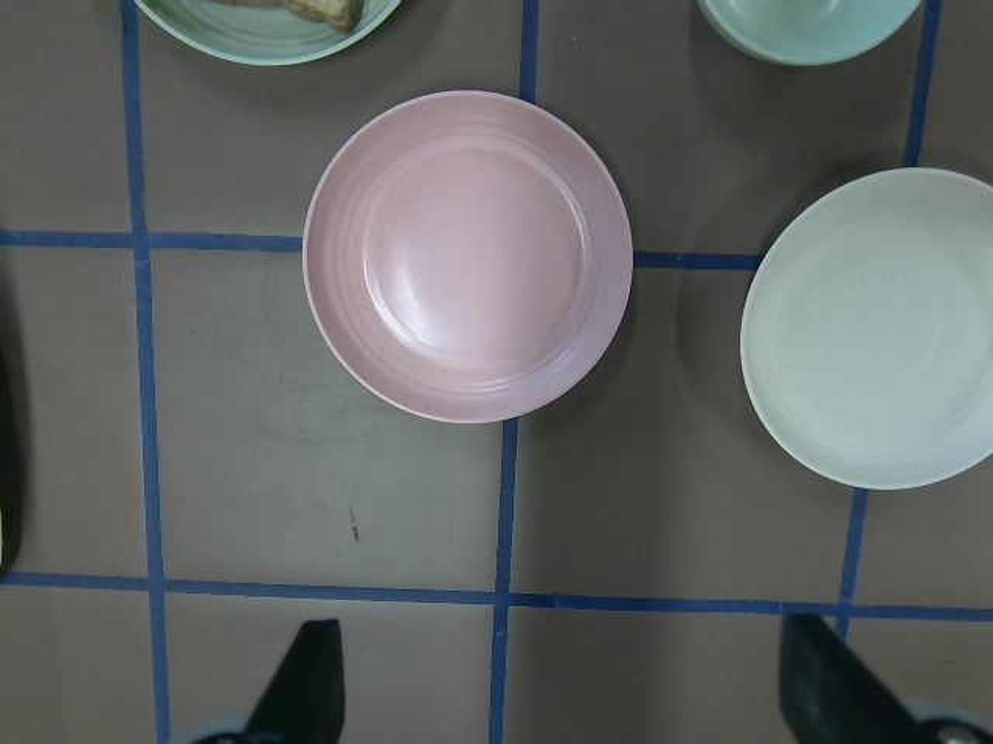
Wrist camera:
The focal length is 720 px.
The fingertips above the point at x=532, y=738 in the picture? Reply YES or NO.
YES

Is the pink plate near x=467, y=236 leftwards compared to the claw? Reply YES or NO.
YES

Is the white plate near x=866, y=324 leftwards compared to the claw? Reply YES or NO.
NO

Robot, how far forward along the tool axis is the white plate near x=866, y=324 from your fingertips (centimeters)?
roughly 31.0cm

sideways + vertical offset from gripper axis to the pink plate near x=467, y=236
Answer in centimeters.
left 3.4cm / up 11.4cm

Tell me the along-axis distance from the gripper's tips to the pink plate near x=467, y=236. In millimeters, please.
roughly 312mm

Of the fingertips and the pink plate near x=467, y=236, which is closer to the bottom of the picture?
the fingertips

